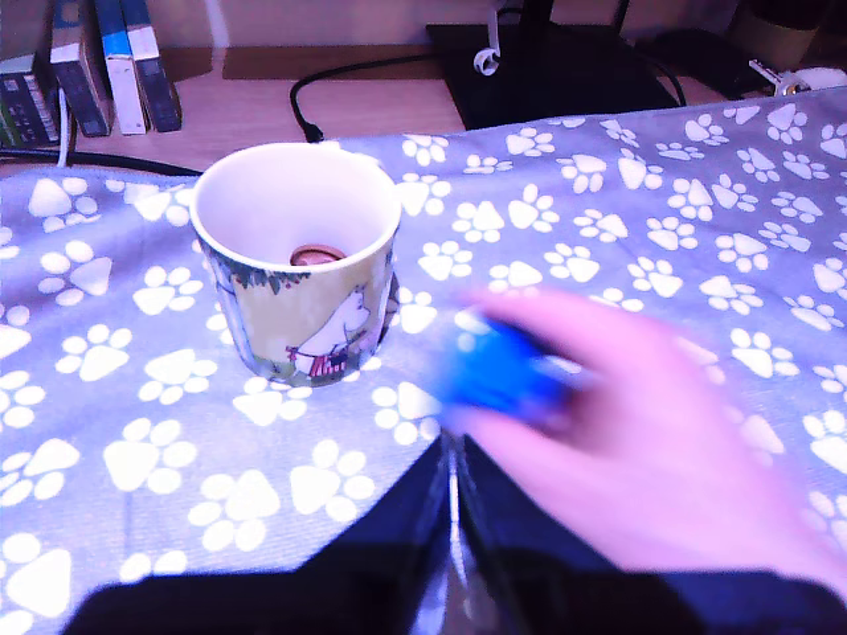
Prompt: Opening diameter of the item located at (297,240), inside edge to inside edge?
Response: about 8 cm

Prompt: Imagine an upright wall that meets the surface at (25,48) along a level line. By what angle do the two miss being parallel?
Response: about 87 degrees

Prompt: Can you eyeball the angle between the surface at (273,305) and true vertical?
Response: about 3 degrees

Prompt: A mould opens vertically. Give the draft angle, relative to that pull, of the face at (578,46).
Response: about 87 degrees

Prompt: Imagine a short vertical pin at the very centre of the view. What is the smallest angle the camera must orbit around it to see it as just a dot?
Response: about 43 degrees

